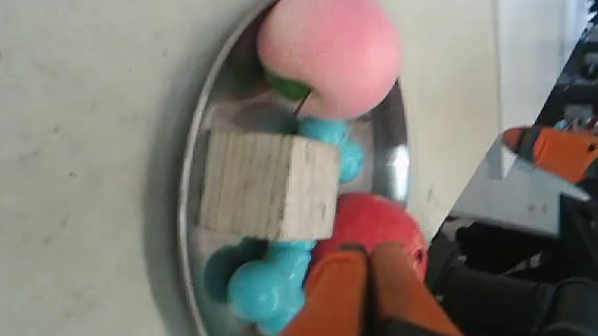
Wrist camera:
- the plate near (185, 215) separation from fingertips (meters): 0.151
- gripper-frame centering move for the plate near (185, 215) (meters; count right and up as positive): (-0.080, -0.049)
